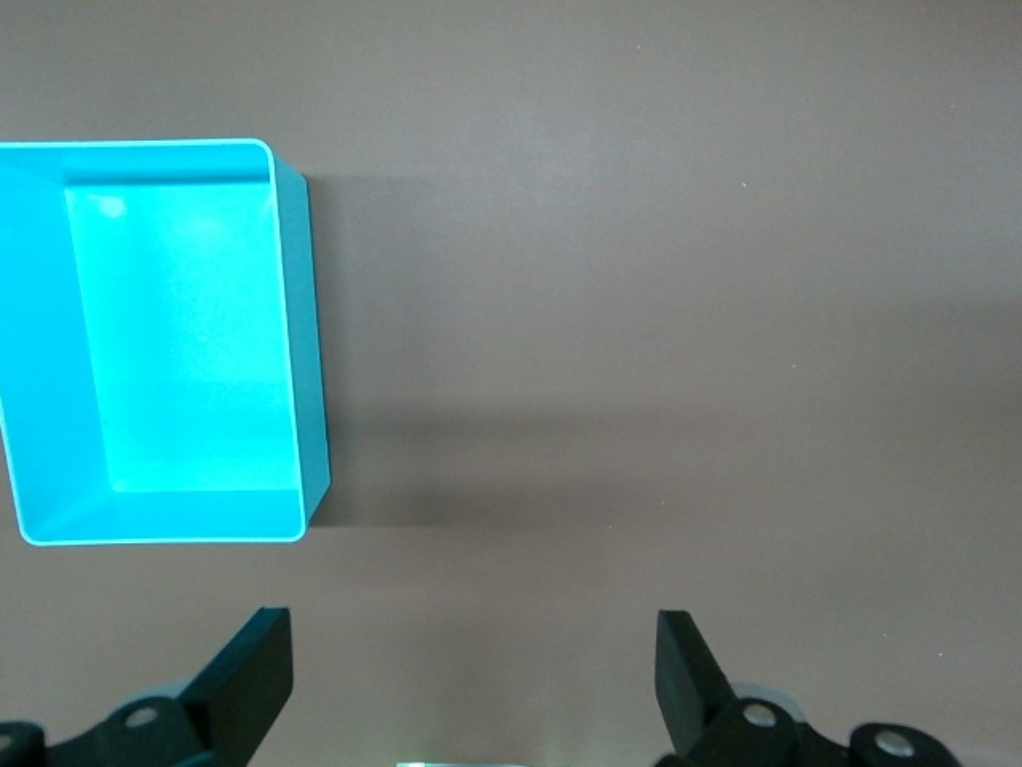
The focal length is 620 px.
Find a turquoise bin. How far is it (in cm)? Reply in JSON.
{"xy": [165, 422], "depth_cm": 60.5}
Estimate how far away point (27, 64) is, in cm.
53.9
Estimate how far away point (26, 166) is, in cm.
50.8
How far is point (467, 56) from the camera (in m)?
0.536
